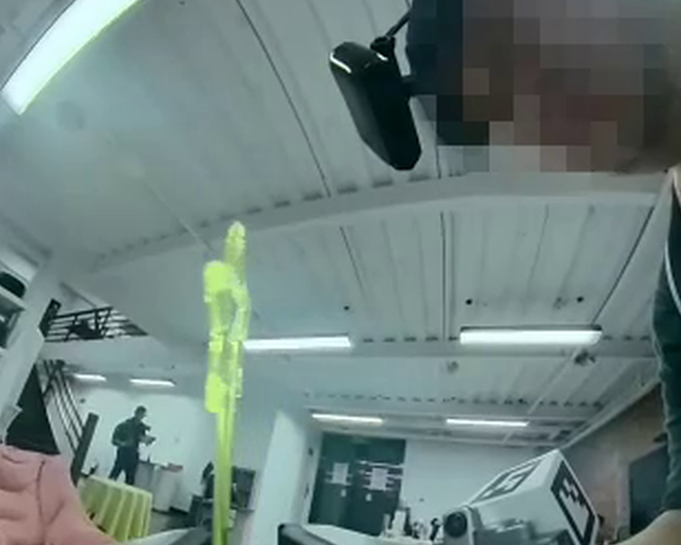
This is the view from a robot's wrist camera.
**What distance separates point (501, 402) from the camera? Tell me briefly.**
Its depth is about 4.93 meters.

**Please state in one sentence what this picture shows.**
The picture shows an upward-tilted view of a large indoor workspace with a white ceiling, bright strip lights, a translucent yellow-green upright object and a person in the background.

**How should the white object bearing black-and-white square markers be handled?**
Carefully, without covering or scratching the markers.

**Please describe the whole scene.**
The view looks up into a spacious indoor area with a white ribbed ceiling and several bright strip lights. A slender, translucent yellow-green object rises in the foreground, with pink material at the lower left and a white object with black-and-white markers at the lower right. Someone in dark clothing stands in the background on the left, while another person, whose face is pixelated, is partly visible at the upper right.

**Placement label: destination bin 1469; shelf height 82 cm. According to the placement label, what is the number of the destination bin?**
Bin 1469.

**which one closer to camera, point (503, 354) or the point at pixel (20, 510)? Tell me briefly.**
The point at pixel (20, 510) sits closer.

